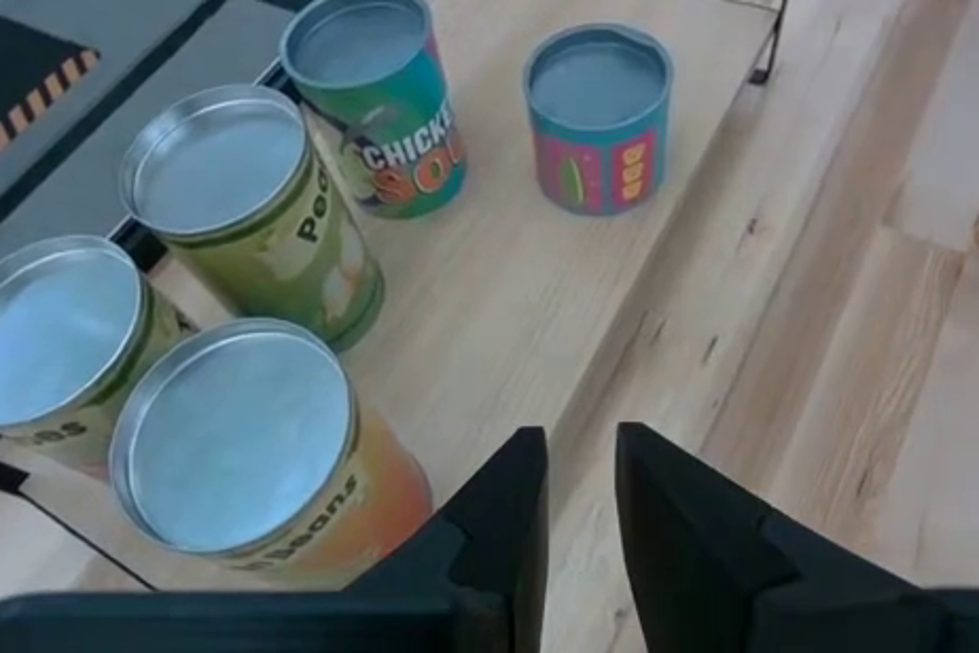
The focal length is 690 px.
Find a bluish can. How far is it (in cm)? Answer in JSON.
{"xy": [600, 71], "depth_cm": 30.2}
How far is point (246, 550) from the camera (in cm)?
17.4
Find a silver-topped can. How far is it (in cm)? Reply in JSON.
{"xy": [58, 327], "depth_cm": 21.8}
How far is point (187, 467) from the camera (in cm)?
18.5
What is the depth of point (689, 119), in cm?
35.0
